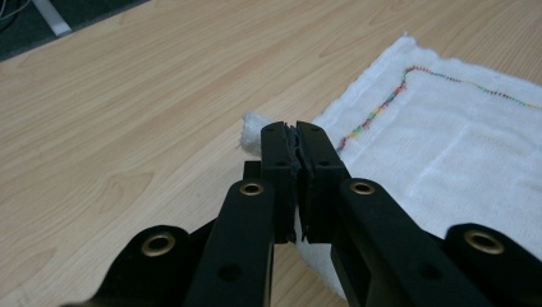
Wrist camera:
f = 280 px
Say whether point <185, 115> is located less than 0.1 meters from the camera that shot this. Nope.
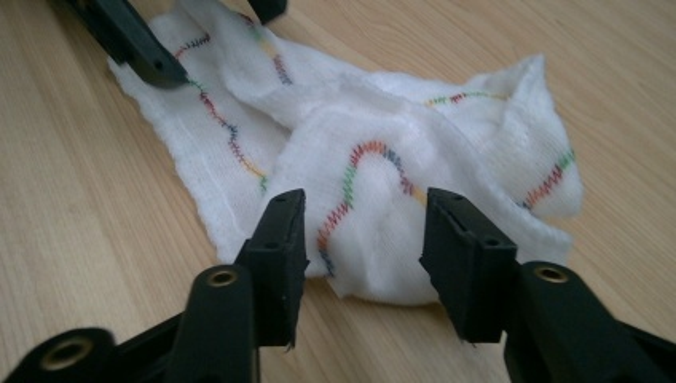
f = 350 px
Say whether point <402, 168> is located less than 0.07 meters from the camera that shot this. Nope.
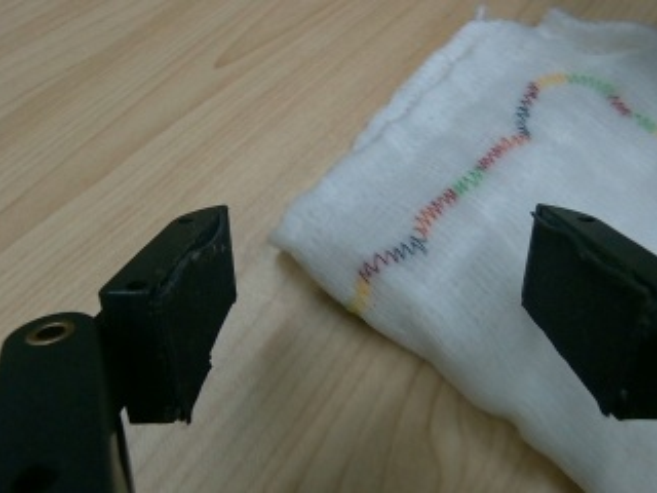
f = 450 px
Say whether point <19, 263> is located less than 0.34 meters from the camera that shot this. Yep.
